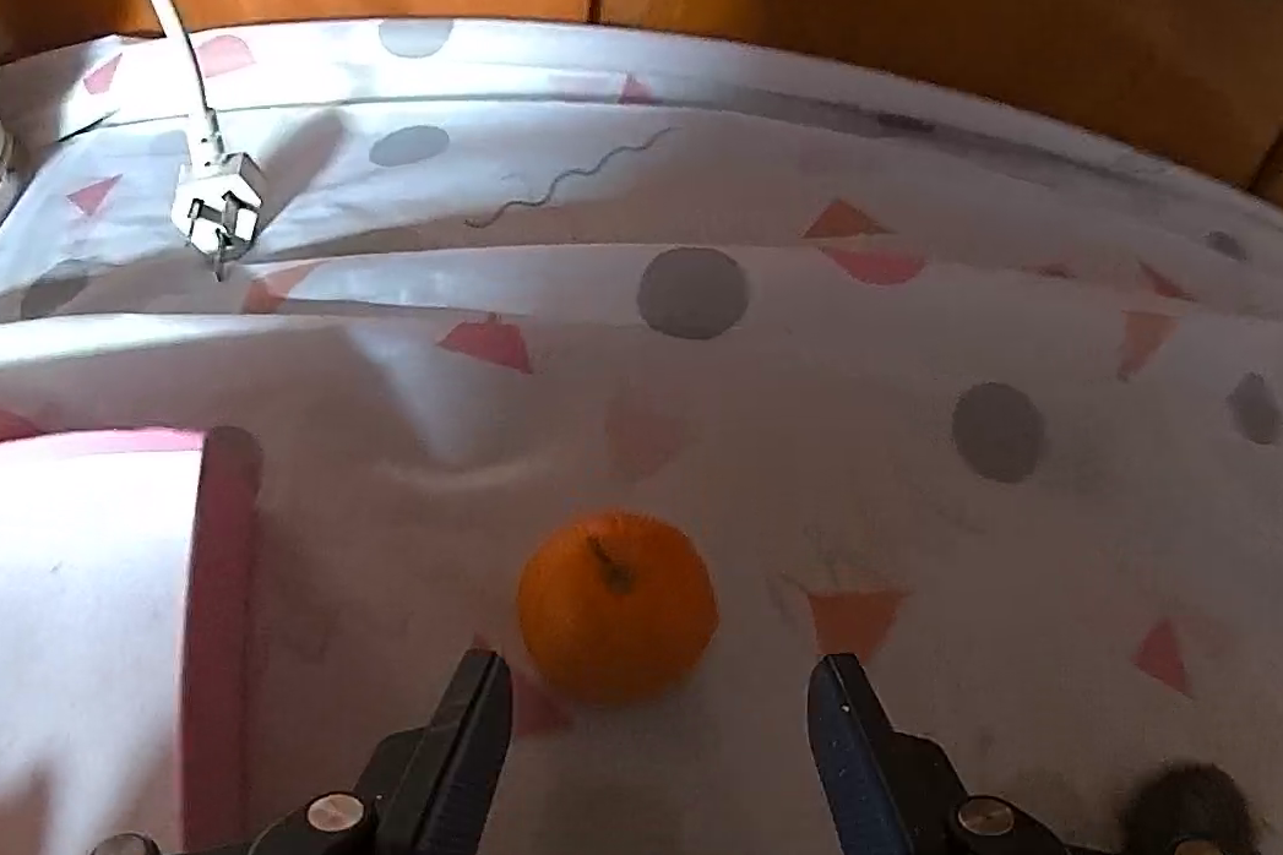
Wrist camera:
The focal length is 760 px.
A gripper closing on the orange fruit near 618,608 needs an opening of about 3.8 centimetres.
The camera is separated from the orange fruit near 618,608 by 13.5 centimetres.
